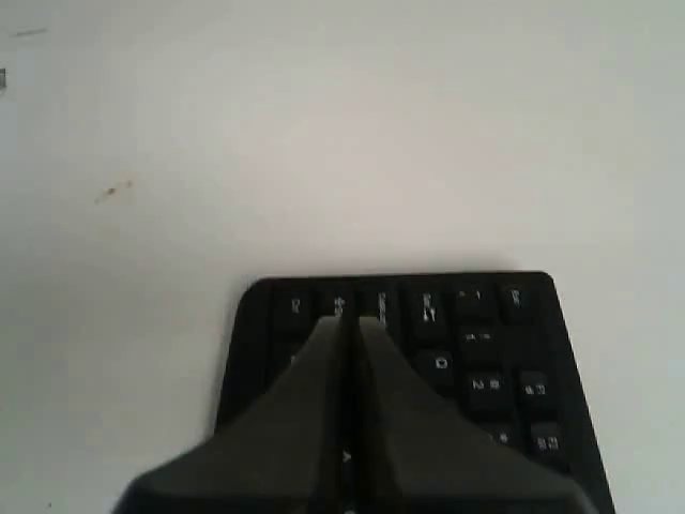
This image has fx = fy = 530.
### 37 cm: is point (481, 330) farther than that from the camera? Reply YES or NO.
NO.

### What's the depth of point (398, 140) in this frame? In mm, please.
301 mm.

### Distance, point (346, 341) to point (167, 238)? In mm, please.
185 mm.

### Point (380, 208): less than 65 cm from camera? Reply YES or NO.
YES.

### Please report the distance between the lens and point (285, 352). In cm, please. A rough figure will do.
22 cm.

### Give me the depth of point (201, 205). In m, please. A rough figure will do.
0.27 m.

